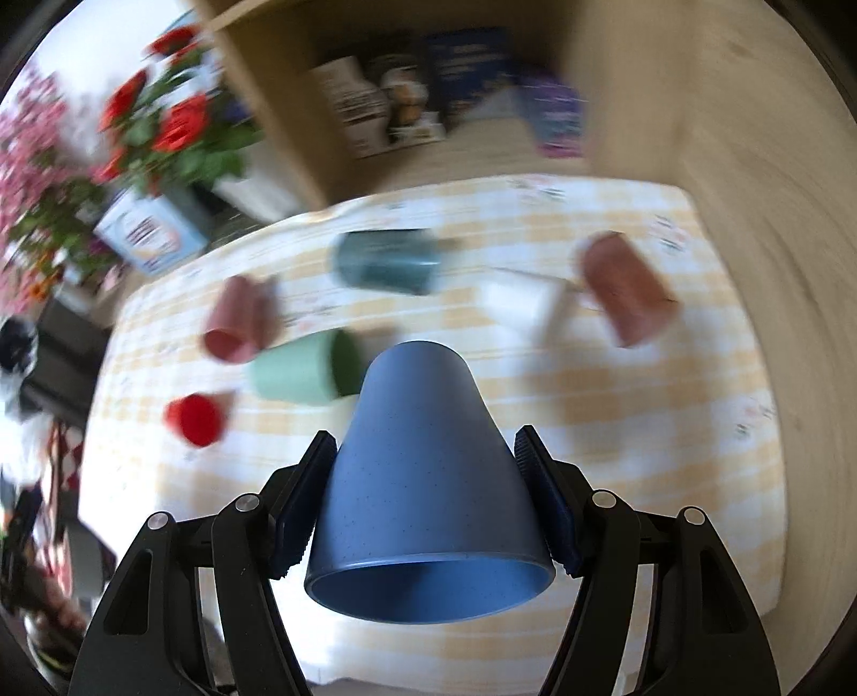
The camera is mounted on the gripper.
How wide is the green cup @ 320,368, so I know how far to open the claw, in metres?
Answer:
Approximately 0.063 m
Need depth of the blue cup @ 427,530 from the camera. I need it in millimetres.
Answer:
Approximately 65 mm
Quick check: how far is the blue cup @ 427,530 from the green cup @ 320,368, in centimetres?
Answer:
Approximately 21.8 cm
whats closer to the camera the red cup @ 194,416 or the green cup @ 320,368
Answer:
The green cup
